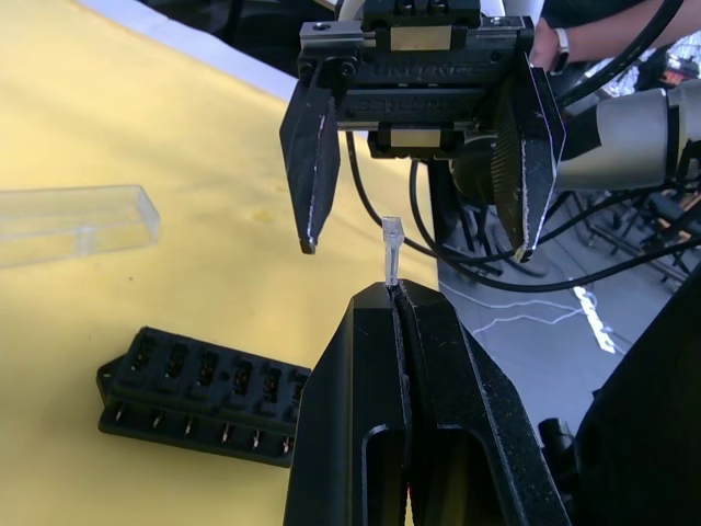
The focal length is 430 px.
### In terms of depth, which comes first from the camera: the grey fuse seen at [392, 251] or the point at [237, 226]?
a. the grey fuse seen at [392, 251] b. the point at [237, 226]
a

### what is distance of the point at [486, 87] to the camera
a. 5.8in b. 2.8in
a

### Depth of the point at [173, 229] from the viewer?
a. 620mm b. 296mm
b

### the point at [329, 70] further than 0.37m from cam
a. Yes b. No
b

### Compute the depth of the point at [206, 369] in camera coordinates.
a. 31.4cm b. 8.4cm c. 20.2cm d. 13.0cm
c

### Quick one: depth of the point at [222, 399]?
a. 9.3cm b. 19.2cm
b

